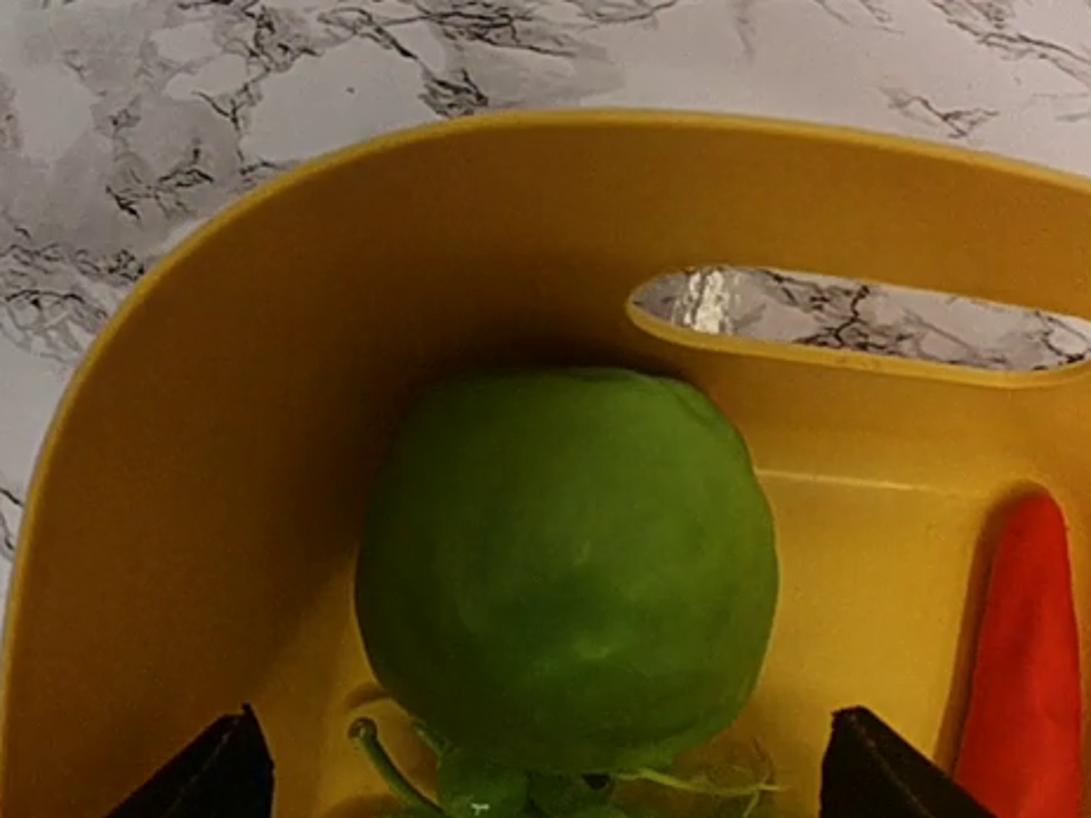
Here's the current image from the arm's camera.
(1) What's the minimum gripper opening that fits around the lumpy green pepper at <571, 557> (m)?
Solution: 0.068 m
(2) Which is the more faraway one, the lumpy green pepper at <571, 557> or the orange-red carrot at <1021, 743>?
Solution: The orange-red carrot
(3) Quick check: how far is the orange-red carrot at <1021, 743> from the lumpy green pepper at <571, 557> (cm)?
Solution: 12.7 cm
